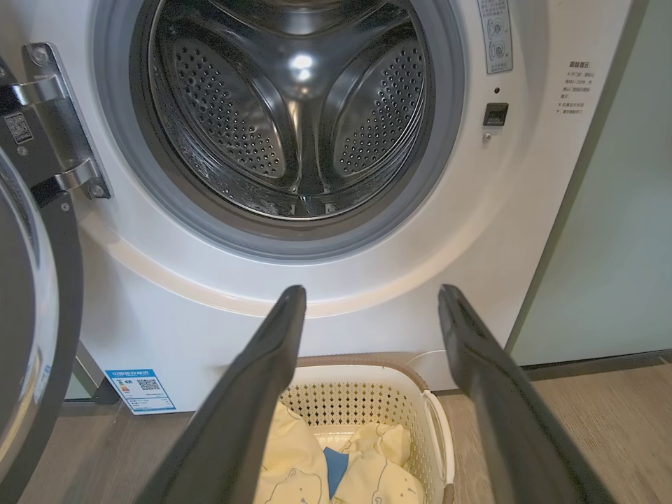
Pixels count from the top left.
I need to know: is the point at [36, 186] over 20 centimetres from the camera? yes
How far off is the point at [432, 99] from the point at [111, 130]? (Unit: cm) Digits only. 30.1
How much distance separates the camera from the basket at [375, 381]? (Unit: cm) Digits only. 51.7
Which of the point at [594, 234] or the point at [349, 347] is the shorter distance from the camera? point at [594, 234]
Does the camera see the point at [474, 51] from a shorter distance than the point at [640, 266]? yes
